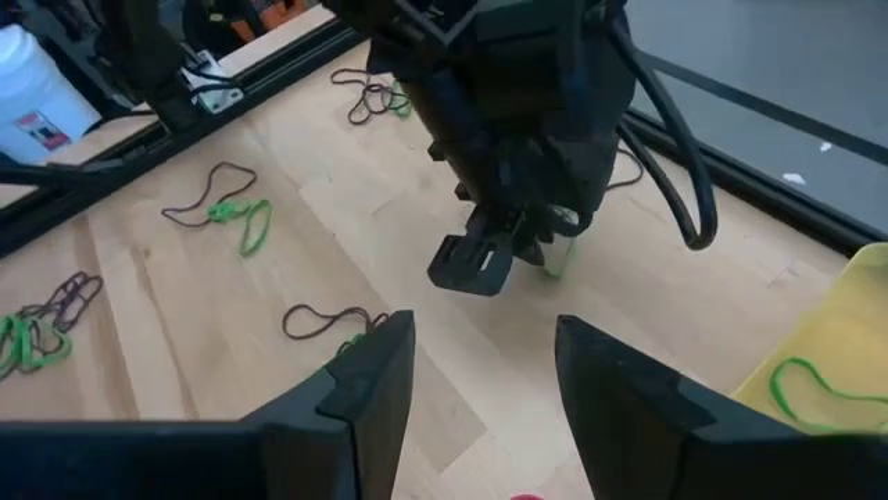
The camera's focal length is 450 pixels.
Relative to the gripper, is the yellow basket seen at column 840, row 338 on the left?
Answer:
no
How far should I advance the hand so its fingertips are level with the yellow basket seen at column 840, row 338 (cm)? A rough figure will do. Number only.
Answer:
18
